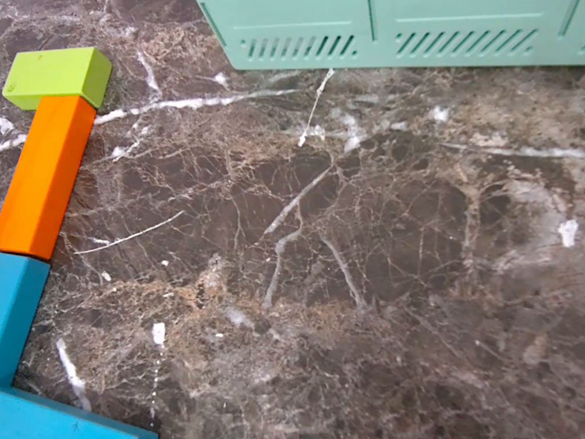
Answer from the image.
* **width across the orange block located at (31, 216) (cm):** 3.1
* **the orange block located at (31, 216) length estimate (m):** 0.089
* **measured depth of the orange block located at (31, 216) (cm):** 20.7
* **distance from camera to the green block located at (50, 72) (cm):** 23.1
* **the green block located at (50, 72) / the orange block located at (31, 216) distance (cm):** 8.8
